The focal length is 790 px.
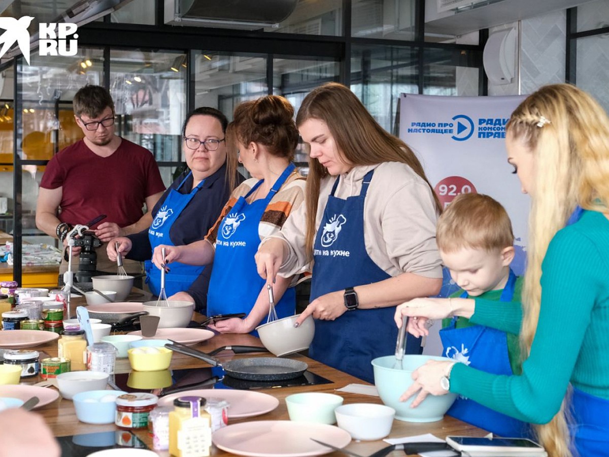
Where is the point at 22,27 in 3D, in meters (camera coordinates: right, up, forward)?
(-0.99, 0.70, 2.75)

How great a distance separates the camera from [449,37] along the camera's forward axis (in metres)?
6.45

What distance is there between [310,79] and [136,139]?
1.40 metres

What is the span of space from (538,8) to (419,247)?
372 cm

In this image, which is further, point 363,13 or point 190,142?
point 363,13

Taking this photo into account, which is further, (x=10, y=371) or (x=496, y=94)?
(x=496, y=94)

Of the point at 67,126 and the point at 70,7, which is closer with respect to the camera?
the point at 70,7

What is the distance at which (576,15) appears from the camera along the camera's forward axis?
19.5 feet

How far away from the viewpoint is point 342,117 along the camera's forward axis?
2.61 m

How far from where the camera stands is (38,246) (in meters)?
5.43

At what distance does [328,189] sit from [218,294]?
29.4 inches

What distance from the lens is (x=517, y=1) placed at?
529 cm

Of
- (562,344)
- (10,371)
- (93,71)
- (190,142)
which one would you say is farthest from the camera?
(93,71)

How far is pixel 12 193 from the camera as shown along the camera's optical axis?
18.9ft

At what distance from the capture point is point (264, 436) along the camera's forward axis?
1522mm

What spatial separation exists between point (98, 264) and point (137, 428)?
3199mm

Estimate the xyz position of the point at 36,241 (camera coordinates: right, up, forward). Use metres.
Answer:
(-1.85, -0.09, 5.43)

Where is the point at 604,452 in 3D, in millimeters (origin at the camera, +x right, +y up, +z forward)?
(611, -456, 1602)

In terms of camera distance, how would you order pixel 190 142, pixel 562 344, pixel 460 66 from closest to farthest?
pixel 562 344
pixel 190 142
pixel 460 66

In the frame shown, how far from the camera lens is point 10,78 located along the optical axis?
5.89m

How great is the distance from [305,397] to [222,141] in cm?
213

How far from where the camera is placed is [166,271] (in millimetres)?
3570

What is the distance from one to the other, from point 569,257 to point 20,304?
216 cm
